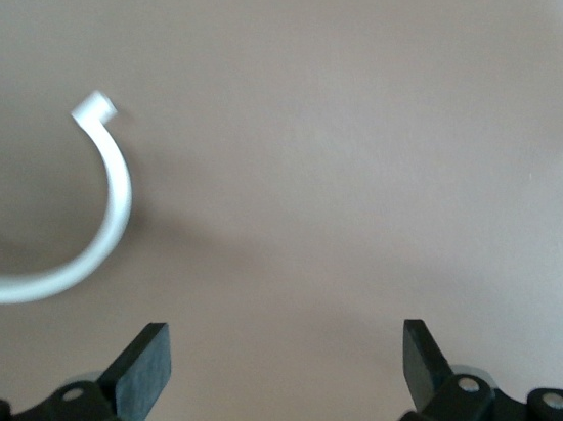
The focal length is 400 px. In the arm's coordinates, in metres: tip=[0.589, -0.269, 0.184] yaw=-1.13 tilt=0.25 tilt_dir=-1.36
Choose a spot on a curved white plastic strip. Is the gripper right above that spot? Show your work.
Curved white plastic strip: pixel (1, 288)
Spot straight below the gripper: (249, 222)
Offset right in the image ≈ -0.188 m
Offset up in the image ≈ -0.034 m
Image right, in the arm's axes = (cos(yaw), sin(yaw)) = (cos(-1.13), sin(-1.13)) = (0.427, -0.904)
Image up, in the arm's axes = (-sin(yaw), cos(yaw)) = (0.904, 0.427)
Move = offset right × image right + offset up × image up = -0.188 × (0.427, -0.904) + (-0.034) × (0.904, 0.427) = (-0.111, 0.155) m
Goal = tip + move = (0.589, -0.269) + (-0.111, 0.155) = (0.478, -0.114) m
Length of the move = √((-0.111)² + 0.155²) = 0.191 m
Lined up (within 0.02 m)? 0.191 ≥ 0.02, so no
